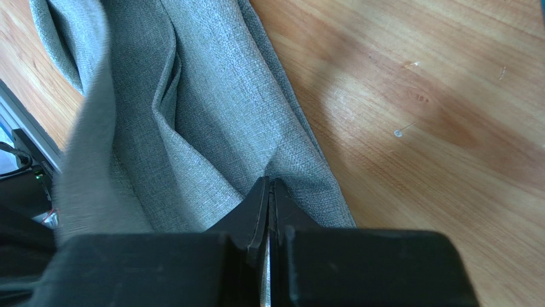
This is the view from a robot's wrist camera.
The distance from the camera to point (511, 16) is 8.3 cm.
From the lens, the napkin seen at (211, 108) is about 15.5 cm away.
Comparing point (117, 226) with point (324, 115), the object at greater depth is point (117, 226).
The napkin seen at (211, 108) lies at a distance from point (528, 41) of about 13.3 cm.
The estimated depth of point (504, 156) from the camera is 9.4 cm.
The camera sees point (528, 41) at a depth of 8.2 cm.
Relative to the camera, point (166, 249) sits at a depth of 3.3 cm.
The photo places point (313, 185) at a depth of 13.2 cm.
